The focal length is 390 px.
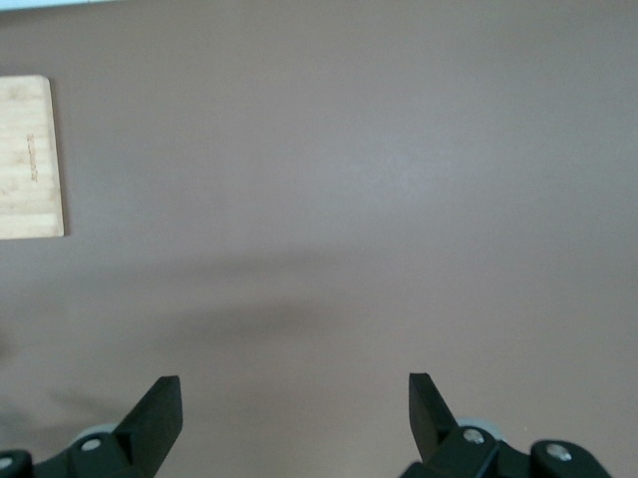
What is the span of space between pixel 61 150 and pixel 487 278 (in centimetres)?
68.2

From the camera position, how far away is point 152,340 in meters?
0.609

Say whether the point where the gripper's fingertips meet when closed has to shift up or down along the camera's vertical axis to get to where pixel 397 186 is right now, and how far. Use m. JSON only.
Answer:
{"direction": "up", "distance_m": 0.140}

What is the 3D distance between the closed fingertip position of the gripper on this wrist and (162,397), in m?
0.054

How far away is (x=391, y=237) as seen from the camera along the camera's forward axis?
22.98 inches

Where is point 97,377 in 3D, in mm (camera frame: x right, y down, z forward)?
(-362, 222, 616)

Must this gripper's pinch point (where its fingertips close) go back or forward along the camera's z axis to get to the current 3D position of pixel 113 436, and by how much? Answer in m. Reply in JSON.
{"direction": "back", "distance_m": 0.052}

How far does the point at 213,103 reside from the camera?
577mm

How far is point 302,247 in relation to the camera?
58.9cm

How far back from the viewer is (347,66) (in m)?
0.567

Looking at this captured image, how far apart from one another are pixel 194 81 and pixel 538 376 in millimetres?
693

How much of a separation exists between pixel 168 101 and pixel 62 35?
18.9 centimetres

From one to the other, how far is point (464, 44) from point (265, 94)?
0.300 meters

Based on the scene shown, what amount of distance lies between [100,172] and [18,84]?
17.2cm

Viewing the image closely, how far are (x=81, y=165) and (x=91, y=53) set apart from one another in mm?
170

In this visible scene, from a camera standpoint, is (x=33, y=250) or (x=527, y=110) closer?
(x=527, y=110)

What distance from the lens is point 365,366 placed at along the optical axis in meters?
0.600

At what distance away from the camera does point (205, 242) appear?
0.594m

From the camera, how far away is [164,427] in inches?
5.27

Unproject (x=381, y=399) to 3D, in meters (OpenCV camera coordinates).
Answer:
(0.094, 0.250, 0.603)

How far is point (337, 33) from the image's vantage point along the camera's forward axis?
22.18 inches

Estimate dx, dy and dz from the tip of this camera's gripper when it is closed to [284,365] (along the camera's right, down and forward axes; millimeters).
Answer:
(-47, 137, 441)

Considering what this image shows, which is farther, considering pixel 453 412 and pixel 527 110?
pixel 453 412

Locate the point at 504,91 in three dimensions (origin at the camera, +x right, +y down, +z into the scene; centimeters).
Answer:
(26.9, -22.0, 56.2)
